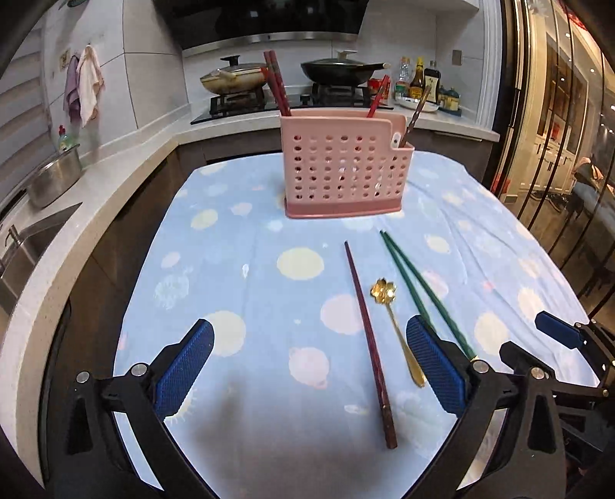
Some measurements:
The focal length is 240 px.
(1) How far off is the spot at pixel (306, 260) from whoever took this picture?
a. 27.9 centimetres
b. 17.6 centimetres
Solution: a
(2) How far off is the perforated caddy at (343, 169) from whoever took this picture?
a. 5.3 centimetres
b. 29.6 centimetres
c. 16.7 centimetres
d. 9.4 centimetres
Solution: b
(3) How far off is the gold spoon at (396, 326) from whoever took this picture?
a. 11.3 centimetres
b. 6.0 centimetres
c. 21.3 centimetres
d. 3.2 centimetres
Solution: c
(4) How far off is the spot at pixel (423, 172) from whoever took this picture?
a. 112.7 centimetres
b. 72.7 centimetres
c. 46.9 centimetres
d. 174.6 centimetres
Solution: c
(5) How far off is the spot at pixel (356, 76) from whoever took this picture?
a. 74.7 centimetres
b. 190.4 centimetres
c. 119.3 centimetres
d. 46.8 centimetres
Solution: a
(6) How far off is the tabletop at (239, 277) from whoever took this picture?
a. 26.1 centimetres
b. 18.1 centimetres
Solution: a
